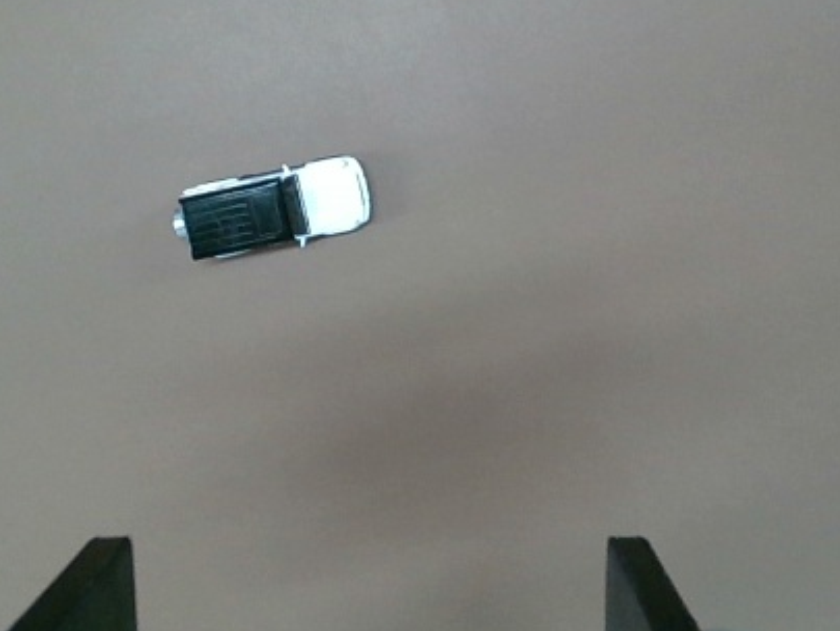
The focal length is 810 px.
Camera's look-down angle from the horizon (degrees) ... 77 deg
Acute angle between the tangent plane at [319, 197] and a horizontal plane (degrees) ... 18 deg
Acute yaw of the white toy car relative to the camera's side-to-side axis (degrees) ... 11 deg
